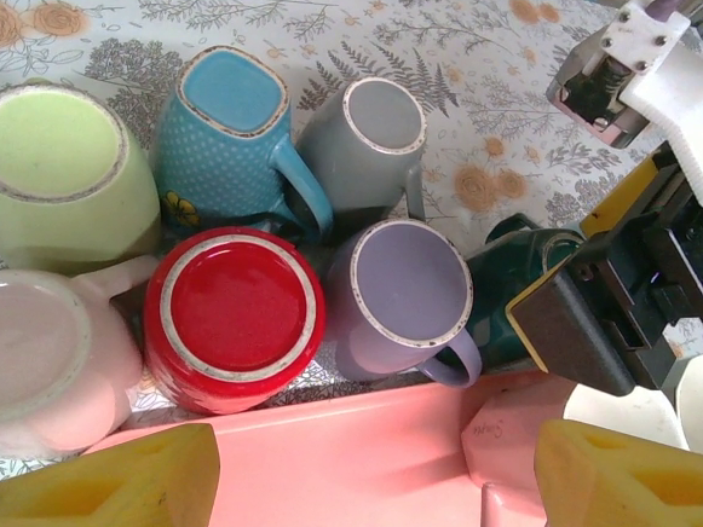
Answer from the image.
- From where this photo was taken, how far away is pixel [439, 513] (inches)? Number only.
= 11.7
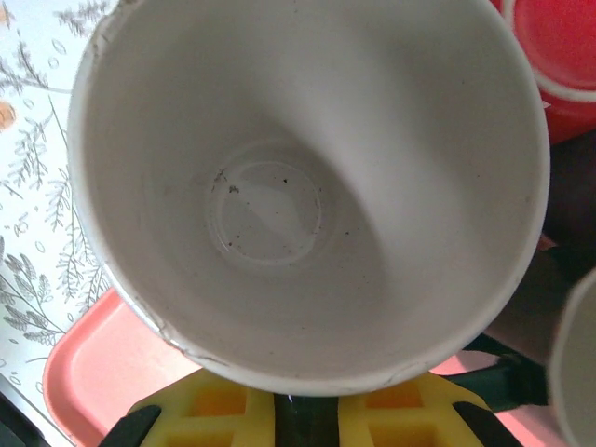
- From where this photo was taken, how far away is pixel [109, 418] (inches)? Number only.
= 8.3
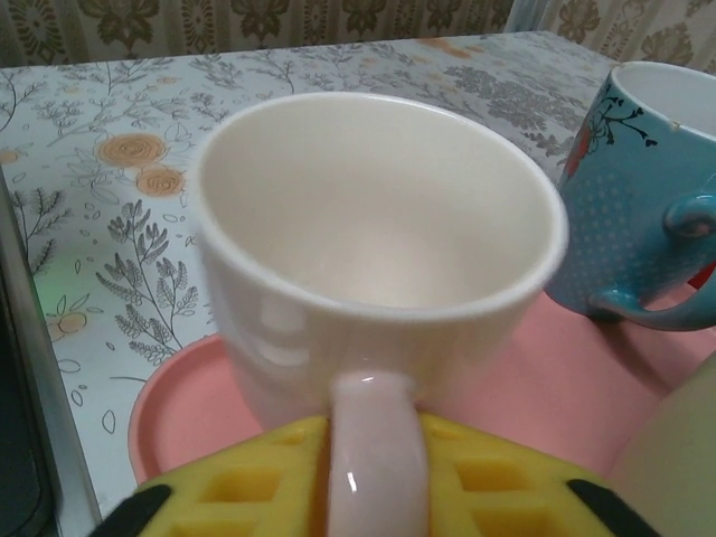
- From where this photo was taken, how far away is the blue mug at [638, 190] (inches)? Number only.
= 6.4
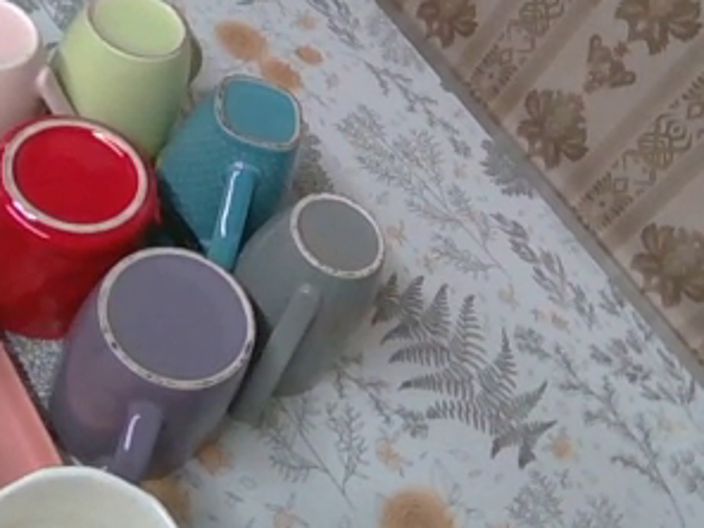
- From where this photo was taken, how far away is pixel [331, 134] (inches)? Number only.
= 26.2
